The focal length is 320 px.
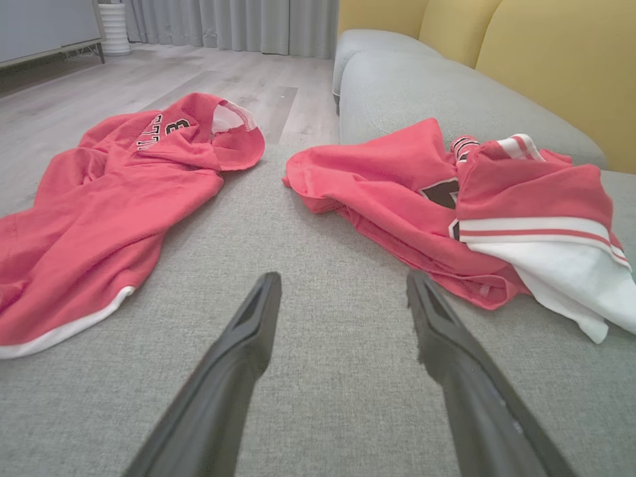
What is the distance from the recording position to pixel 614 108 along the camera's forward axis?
698 millimetres

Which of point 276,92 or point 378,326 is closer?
point 378,326

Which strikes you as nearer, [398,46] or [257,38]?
[398,46]

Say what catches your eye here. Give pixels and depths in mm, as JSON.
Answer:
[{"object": "garment", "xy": [481, 218], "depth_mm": 205}, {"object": "yellow backrest", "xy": [614, 73], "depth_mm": 709}]

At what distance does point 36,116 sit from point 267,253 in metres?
1.918

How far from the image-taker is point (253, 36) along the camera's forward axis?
3.423 meters

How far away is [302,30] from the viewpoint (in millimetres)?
3358

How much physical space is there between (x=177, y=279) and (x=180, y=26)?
4079mm

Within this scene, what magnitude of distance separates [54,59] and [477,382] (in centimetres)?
360.9

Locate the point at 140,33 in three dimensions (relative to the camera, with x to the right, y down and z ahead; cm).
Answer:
(-182.9, -212.4, 348.3)

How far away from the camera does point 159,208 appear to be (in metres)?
0.266

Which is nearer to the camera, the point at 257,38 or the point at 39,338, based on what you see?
the point at 39,338

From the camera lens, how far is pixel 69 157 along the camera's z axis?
295 mm

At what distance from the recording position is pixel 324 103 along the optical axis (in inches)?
79.75

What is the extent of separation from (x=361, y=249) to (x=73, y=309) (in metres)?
0.193

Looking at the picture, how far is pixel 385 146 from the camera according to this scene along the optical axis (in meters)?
0.281

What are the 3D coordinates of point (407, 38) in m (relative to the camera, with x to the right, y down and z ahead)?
(0.587, -1.307, 2.105)

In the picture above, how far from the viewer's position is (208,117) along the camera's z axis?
374 millimetres
